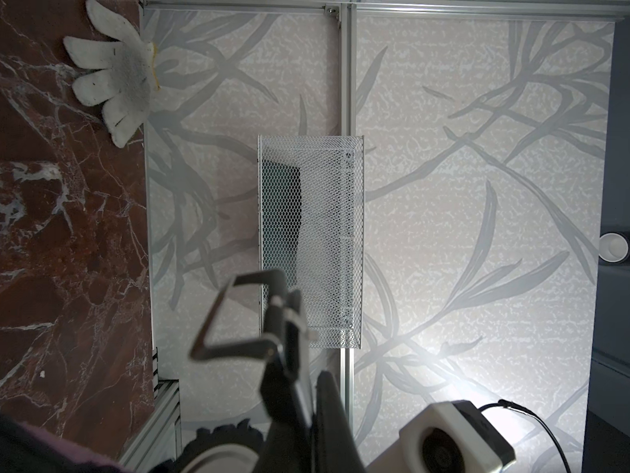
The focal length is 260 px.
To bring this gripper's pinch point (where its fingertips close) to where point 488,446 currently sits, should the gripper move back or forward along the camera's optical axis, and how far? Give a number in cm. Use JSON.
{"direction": "forward", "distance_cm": 2.6}

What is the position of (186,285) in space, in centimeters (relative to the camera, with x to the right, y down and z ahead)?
(-27.4, 9.7, 55.9)

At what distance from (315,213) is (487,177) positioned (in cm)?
38.5

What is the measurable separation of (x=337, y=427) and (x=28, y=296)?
0.34 m

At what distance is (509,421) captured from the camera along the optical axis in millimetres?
621

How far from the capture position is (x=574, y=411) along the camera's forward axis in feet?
2.04

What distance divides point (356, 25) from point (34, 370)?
70.1cm

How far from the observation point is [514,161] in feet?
1.91

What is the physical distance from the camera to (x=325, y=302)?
1.812 ft

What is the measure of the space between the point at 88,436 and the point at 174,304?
253mm

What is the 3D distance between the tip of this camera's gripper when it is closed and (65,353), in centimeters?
35.4

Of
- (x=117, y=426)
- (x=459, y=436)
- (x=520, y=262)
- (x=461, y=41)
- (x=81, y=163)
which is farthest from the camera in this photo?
(x=520, y=262)

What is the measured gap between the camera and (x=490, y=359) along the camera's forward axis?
60.8 centimetres

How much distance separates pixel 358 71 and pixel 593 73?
0.51 m

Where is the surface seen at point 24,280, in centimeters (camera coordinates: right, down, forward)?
(-28.1, 3.9, 25.2)

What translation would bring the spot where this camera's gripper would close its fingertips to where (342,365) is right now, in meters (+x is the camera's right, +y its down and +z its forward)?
(0.059, 0.204, 0.467)

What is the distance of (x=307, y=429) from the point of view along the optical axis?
0.217 feet

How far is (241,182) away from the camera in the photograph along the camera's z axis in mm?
552

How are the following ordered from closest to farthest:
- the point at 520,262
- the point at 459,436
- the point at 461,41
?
1. the point at 459,436
2. the point at 461,41
3. the point at 520,262

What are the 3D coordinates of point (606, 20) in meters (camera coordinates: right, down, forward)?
(0.603, -0.420, 0.556)

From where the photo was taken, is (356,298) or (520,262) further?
(520,262)

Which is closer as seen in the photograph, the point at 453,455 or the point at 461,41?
the point at 453,455

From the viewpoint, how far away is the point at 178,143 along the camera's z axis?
0.54 m

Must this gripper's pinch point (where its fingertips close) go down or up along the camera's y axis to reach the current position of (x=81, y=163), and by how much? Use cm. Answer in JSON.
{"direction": "up", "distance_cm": 13.3}

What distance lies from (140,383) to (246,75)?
1.857 feet

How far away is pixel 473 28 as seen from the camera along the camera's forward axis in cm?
55.3

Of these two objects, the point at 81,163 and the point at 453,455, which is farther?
the point at 81,163
